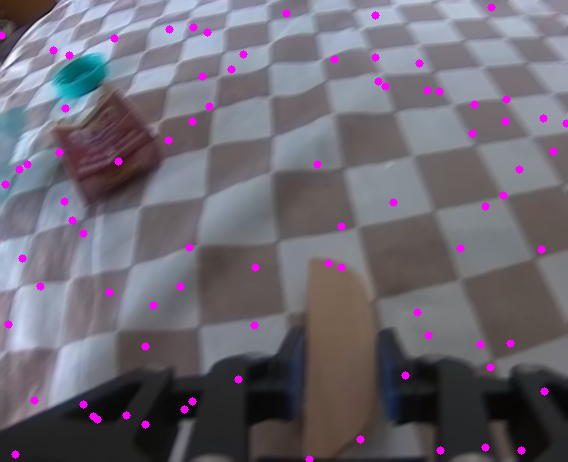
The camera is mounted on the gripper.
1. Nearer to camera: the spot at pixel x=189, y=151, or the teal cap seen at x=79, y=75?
The spot at pixel x=189, y=151
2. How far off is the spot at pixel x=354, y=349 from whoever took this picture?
About 5.3 inches
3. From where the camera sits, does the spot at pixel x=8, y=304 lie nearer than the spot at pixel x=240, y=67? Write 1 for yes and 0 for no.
1
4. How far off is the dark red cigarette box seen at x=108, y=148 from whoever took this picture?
About 9.6 inches
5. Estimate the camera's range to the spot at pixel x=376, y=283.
About 7.3 inches
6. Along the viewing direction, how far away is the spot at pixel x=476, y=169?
About 8.6 inches
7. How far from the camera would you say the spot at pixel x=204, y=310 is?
About 7.5 inches
